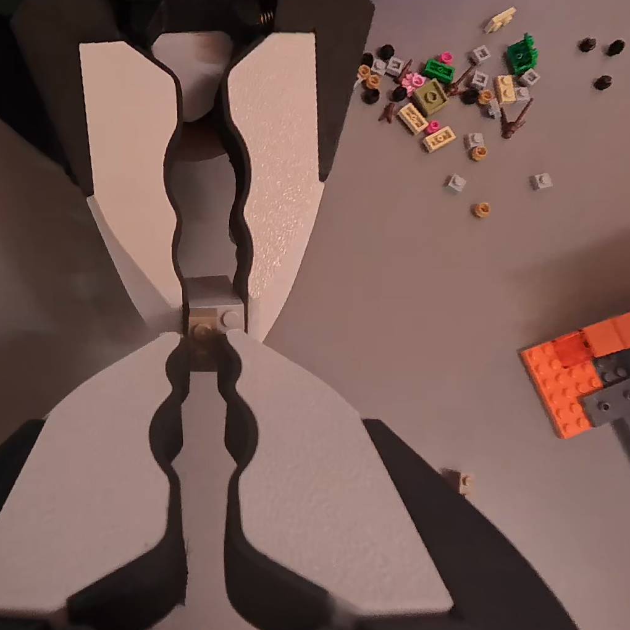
Q: Camera distance of the spot at pixel x=247, y=194? I need it in cm. A rough figure will do.
A: 15
Q: Find which of the spot at pixel x=558, y=185 and the spot at pixel x=99, y=462 lies farther from the camera.
A: spot at pixel x=558, y=185
Q: What is the depth separation between the spot at pixel x=357, y=485 and the spot at pixel x=271, y=169, the farther of the two? I need it in cm. A rough figure will do.
A: 7
